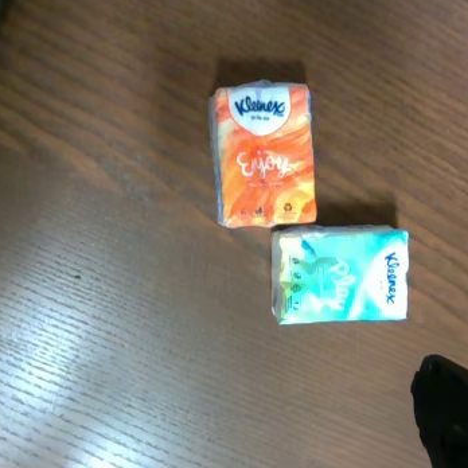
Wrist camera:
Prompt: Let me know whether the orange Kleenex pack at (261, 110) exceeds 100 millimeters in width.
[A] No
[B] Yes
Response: A

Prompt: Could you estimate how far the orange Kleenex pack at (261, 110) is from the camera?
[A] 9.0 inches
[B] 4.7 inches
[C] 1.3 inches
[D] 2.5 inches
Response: A

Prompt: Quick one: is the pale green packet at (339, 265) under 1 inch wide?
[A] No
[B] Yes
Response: A

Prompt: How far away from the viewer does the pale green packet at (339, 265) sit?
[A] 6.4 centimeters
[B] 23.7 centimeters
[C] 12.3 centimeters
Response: B

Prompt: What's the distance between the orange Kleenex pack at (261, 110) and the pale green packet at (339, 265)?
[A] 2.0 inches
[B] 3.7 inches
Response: B

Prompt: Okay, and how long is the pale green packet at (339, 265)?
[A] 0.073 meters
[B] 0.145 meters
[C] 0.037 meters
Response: A

